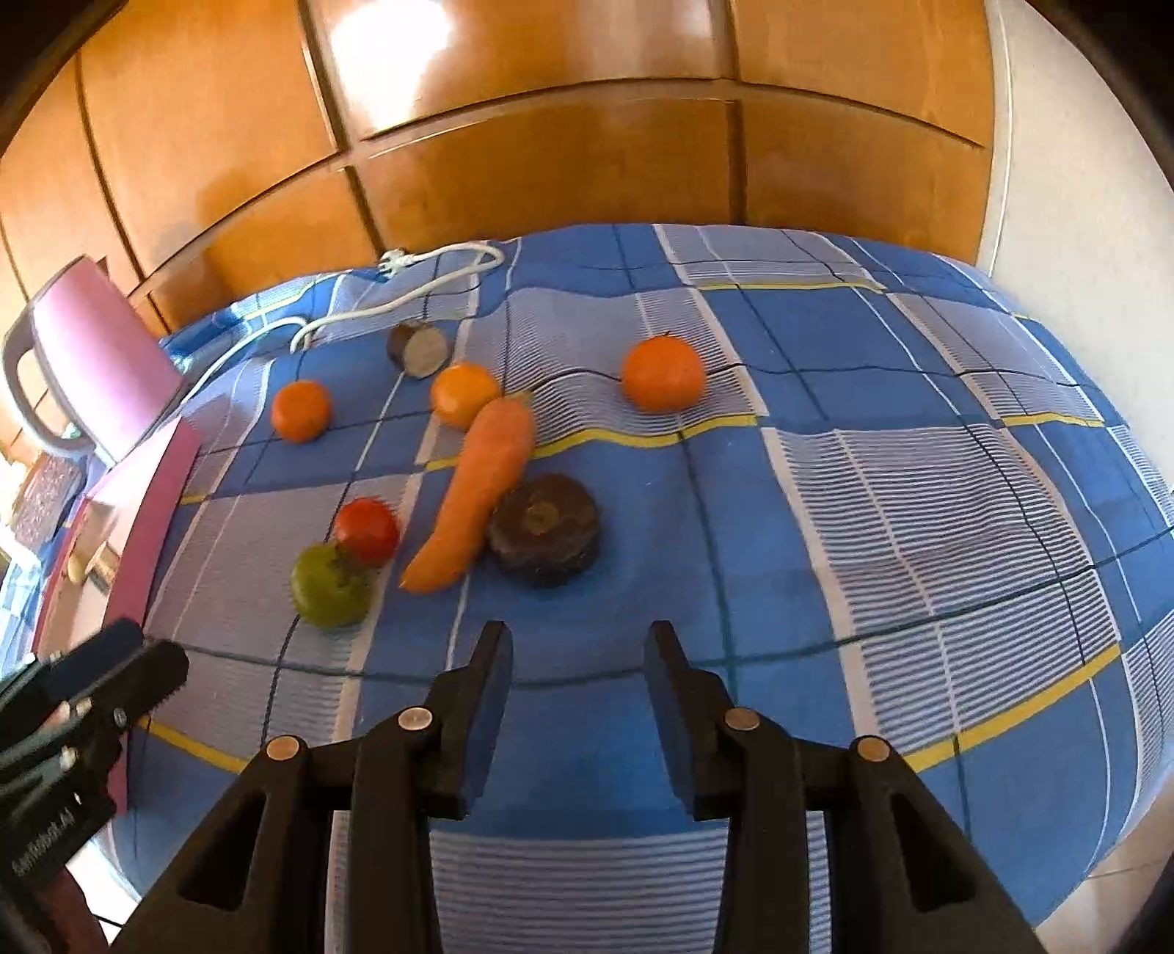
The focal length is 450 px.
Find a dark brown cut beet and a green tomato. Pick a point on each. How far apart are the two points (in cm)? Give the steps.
Dark brown cut beet: at (544, 528), depth: about 15.5 cm
Green tomato: at (332, 591), depth: about 14.7 cm
Difference in the image plane: about 8.2 cm
Depth difference = 15.5 - 14.7 = 0.8 cm
Total distance = sqrt(difference in the image plane^2 + depth difference^2) = sqrt(8.2^2 + 0.8^2) = 8.2 cm
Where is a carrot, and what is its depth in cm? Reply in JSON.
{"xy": [499, 442], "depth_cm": 18.5}
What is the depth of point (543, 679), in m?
0.138
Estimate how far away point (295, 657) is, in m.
0.152
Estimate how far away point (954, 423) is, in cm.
18.3
